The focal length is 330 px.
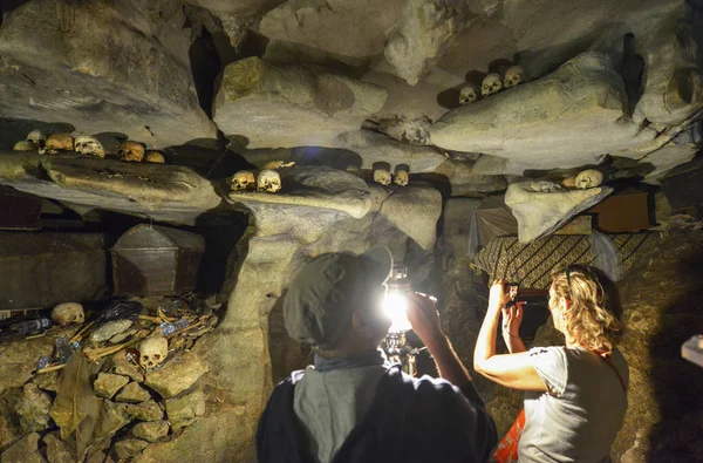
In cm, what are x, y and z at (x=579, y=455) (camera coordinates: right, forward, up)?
(136, 197, -134)

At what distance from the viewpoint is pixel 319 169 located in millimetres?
4543

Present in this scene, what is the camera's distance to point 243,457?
16.4ft

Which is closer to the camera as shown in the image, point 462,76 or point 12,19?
point 12,19

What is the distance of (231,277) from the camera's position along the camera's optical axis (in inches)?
217

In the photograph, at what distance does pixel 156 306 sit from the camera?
5.29 meters

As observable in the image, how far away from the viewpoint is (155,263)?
4863mm

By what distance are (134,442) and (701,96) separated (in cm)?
735

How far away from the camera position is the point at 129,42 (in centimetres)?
301

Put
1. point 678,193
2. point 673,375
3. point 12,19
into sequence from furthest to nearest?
point 678,193 → point 673,375 → point 12,19

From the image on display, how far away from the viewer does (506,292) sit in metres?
2.50

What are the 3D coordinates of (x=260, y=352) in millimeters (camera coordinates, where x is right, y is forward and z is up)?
(-1442, 5238, -1917)

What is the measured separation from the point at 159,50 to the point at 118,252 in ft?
9.73

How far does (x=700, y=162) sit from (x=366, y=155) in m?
4.15

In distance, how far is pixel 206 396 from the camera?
491cm

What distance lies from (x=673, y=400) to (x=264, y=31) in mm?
5651

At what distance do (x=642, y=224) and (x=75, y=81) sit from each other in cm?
717

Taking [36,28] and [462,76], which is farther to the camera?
[462,76]

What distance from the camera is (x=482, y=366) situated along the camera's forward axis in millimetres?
2242

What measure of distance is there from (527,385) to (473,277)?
4678 mm

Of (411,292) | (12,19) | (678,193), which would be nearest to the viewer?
(411,292)

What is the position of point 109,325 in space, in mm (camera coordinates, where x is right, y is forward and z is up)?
(-3301, 4500, -1279)

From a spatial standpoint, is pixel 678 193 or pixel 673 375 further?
pixel 678 193
